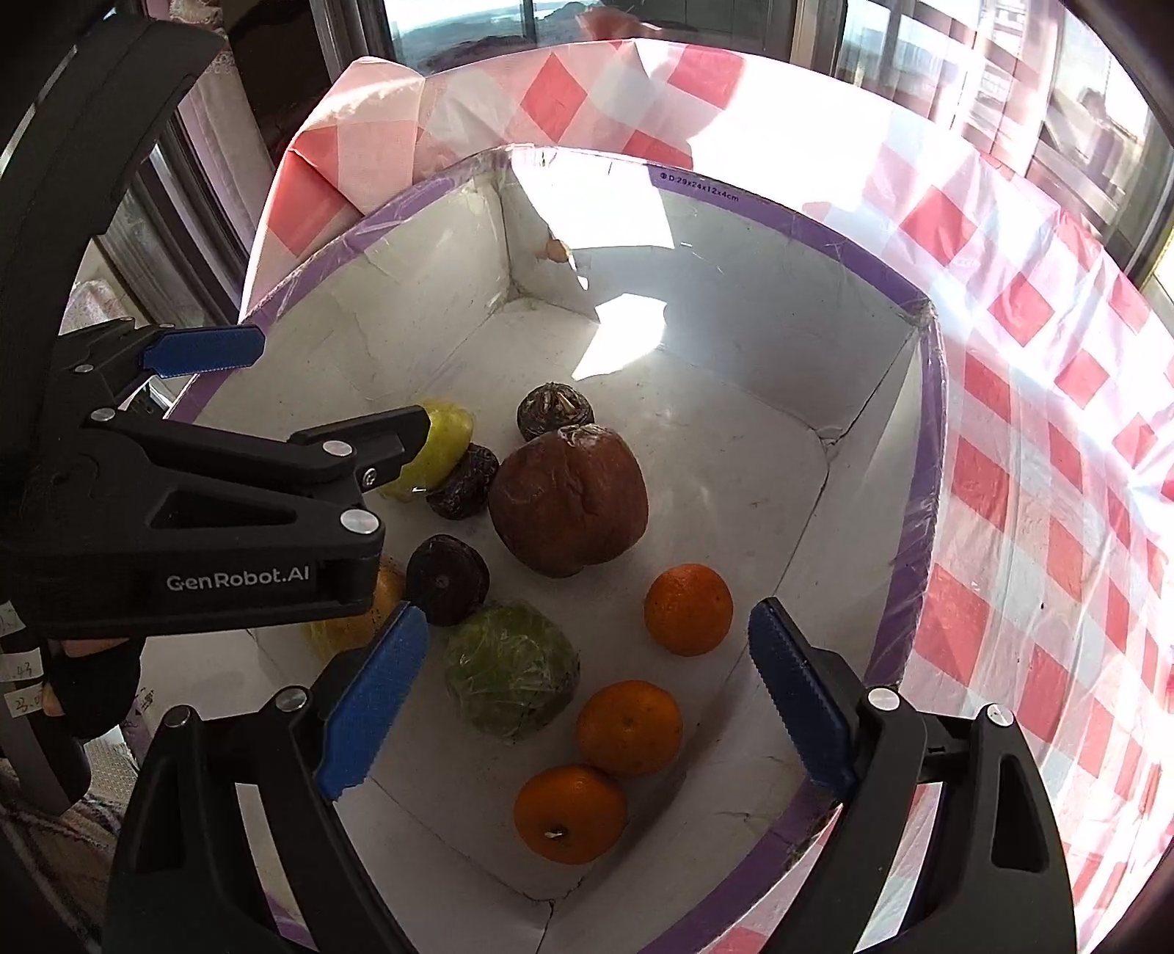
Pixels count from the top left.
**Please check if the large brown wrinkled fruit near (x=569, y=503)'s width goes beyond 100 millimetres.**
No.

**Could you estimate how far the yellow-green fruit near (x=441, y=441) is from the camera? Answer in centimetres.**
20.8

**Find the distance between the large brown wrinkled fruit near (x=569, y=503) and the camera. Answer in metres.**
0.172

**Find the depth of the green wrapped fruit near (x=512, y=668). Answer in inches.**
6.4

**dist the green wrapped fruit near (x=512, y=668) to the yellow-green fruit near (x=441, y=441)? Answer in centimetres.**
11.0

